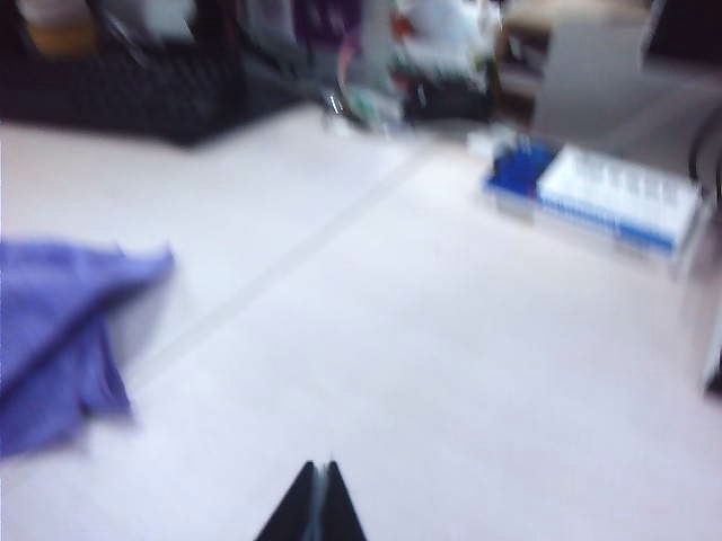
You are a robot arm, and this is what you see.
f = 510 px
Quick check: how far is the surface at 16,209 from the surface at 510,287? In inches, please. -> 18.9 in
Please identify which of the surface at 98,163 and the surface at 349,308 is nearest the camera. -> The surface at 349,308
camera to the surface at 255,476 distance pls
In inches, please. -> 11.7 in
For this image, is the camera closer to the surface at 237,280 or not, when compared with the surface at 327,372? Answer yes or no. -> No
